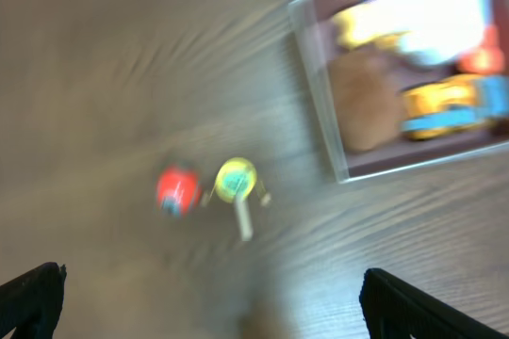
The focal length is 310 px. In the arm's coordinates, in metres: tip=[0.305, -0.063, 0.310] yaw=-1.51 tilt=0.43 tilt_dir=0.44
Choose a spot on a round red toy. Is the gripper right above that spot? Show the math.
Round red toy: at (178, 187)
Where the gripper would land: (254, 181)
Gap right in the picture ~ -0.088 m
Gap up in the picture ~ -0.005 m
Picture right, in the arm's axes = (cos(yaw), sin(yaw)) = (cos(-1.51), sin(-1.51)) = (0.061, -0.998)
Picture up, in the arm's axes = (-sin(yaw), cos(yaw)) = (0.998, 0.061)
Move = gap right * picture right + gap up * picture up = -0.088 * (0.061, -0.998) + (-0.005) * (0.998, 0.061) = (-0.010, 0.088) m
Goal = tip + move = (0.305, -0.063) + (-0.010, 0.088) = (0.295, 0.025) m
Distance to move = sqrt((-0.010)**2 + 0.088**2) = 0.089 m
Lined up (within 0.02 m)? 0.089 >= 0.02, so no
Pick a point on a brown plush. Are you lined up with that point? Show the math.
Brown plush: at (369, 103)
Where the gripper would land: (254, 181)
Gap right in the picture ~ 0.115 m
Gap up in the picture ~ 0.088 m
Picture right, in the arm's axes = (cos(yaw), sin(yaw)) = (cos(-1.51), sin(-1.51)) = (0.061, -0.998)
Picture up, in the arm's axes = (-sin(yaw), cos(yaw)) = (0.998, 0.061)
Move = gap right * picture right + gap up * picture up = 0.115 * (0.061, -0.998) + 0.088 * (0.998, 0.061) = (0.095, -0.109) m
Goal = tip + move = (0.305, -0.063) + (0.095, -0.109) = (0.400, -0.172) m
Distance to move = sqrt(0.095**2 + (-0.109)**2) = 0.145 m
Lined up (within 0.02 m)? 0.145 >= 0.02, so no
